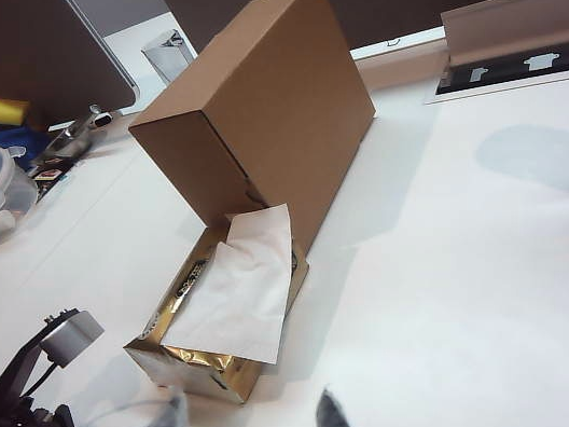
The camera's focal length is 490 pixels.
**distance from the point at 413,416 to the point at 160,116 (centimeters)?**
That's roughly 28.6 cm.

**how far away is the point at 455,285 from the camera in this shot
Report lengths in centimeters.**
That's 36.4 cm.

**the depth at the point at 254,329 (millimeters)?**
The camera is 359 mm from the point at 254,329.

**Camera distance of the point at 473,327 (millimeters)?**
Depth: 333 mm.

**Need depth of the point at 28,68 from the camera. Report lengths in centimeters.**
Looks like 98.6 cm.

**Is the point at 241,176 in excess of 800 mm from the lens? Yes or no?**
no

